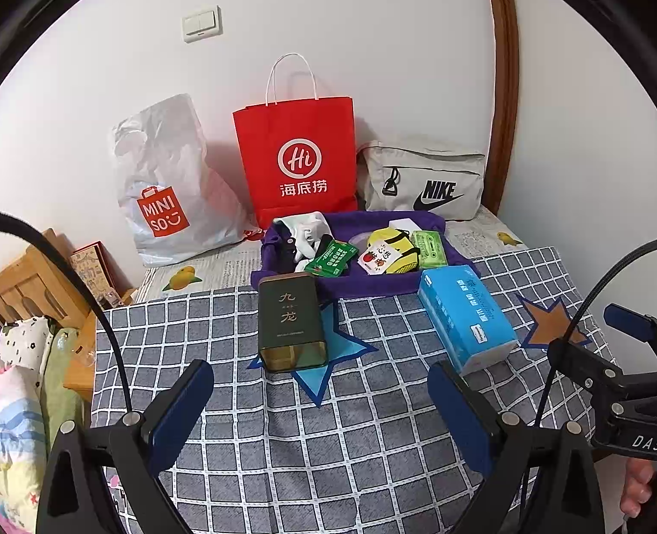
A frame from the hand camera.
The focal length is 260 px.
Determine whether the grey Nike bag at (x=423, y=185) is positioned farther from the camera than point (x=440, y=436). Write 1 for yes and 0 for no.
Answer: 1
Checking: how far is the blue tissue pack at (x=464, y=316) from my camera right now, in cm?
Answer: The depth is 30.3 centimetres.
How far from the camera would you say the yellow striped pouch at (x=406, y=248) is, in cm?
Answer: The depth is 44.4 centimetres.
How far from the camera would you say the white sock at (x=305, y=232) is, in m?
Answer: Somewhere near 0.474 metres.
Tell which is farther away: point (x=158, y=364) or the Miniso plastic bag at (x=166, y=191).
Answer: The farther one is the Miniso plastic bag at (x=166, y=191).
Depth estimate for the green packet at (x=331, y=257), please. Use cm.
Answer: Around 45.0 centimetres.
